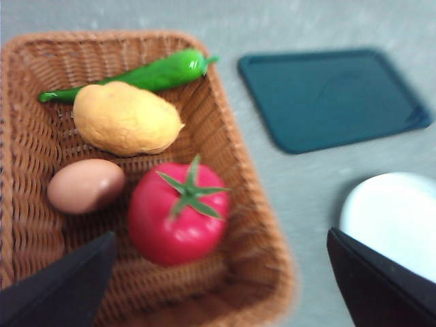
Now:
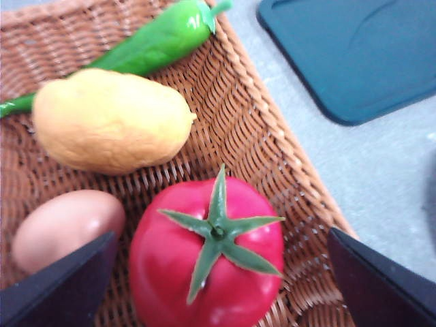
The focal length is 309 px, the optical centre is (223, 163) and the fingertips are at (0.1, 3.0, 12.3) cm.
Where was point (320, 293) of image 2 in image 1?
[245, 250]
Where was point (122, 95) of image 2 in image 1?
[139, 102]
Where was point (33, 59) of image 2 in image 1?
[72, 66]
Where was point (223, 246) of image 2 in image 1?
[190, 200]
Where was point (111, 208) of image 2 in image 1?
[118, 175]
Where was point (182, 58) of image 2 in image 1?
[179, 86]
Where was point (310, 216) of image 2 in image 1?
[246, 199]
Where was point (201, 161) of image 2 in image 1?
[181, 158]
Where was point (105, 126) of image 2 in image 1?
[125, 119]
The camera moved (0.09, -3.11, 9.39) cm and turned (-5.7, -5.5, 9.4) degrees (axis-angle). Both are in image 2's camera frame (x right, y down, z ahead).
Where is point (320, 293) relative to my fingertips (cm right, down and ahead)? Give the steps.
Match in image 1: (245, 250)
Lens distortion: small
Without the rotation = (245, 250) rotated by (5.7, 5.5, -9.4) degrees = (286, 212)
Parallax in y = 212 − 293 = -81 px
Pixels from centre = 212 − 163 = 49 px
Depth = (focal length × move down − pixels from centre × move ahead) / parallax = (309 × (-3.11) − 49 × 9.39) / (-81) = (-960.99 − 460.11) / (-81) = -1421.1 / (-81) = 17.5 cm
Right of the camera = (x − centre x) × depth / focal length = (320 − 223) × 17.5 / 309 = 5.5 cm
Down from the camera = (y − centre y) × depth / focal length = (293 − 163) × 17.5 / 309 = 7.4 cm
Offset = (right, down, depth) − fingertips = (5.5, 7.4, 17.5) − (0.1, 3.0, 12.3) = (5.4, 4.4, 5.2) cm
Would the fingertips close on that exact spot? no
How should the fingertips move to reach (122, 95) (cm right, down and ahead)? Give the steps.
Match in image 1: (139, 102)
Lens distortion: small
Without the rotation = (139, 102) rotated by (5.7, 5.5, -9.4) degrees = (157, 84)
Parallax in x = 157 − 122 = 35 px
Pixels from centre = 157 − 223 = -66 px
Depth = (focal length × move right − pixels from centre × move ahead) / parallax = (309 × 0.09 − (-66) × 9.39) / 35 = (27.81 − (-619.74)) / 35 = 647.55 / 35 = 18.5 cm
Right of the camera = (x − centre x) × depth / focal length = (122 − 223) × 18.5 / 309 = -6.0 cm
Down from the camera = (y − centre y) × depth / focal length = (95 − 163) × 18.5 / 309 = -4.1 cm
Offset = (right, down, depth) − fingertips = (-6.0, -4.1, 18.5) − (0.1, 3.0, 12.3) = (-6.1, -7.1, 6.2) cm
Would the fingertips close on that exact spot? no
